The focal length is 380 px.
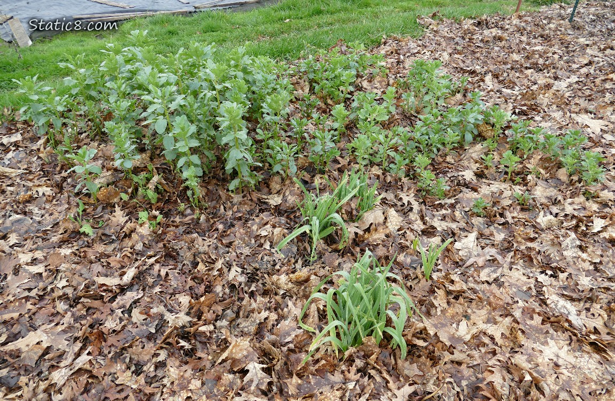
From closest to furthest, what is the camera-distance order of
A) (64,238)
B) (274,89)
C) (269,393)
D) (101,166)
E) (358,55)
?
(269,393)
(64,238)
(101,166)
(274,89)
(358,55)

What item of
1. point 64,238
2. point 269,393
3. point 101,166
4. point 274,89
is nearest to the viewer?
point 269,393

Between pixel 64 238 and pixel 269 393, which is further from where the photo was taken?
pixel 64 238

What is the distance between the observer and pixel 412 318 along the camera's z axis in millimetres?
2684

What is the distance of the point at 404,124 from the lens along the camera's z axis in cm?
489

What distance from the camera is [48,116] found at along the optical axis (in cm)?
376

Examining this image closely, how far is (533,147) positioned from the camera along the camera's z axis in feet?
13.8

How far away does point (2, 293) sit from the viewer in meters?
2.76

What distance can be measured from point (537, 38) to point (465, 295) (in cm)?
693

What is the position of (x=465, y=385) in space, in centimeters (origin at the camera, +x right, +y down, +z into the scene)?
(96, 112, 231)

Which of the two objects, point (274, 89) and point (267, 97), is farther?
point (274, 89)

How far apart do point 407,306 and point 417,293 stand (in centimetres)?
27

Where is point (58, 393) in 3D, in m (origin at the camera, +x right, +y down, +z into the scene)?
(-1.47, 1.13, 2.25)

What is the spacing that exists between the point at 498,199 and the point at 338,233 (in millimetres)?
1667

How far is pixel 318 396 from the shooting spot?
89.0 inches

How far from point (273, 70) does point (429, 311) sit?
3063 mm

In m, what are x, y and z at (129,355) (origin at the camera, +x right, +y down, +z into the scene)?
(-1.14, 1.00, 2.46)

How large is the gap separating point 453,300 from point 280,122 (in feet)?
8.60

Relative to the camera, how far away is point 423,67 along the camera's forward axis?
15.8 feet

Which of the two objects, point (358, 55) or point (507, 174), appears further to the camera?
point (358, 55)

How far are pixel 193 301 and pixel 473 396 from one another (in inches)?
76.0

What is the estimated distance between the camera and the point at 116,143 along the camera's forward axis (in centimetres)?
328

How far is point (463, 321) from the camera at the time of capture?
104 inches
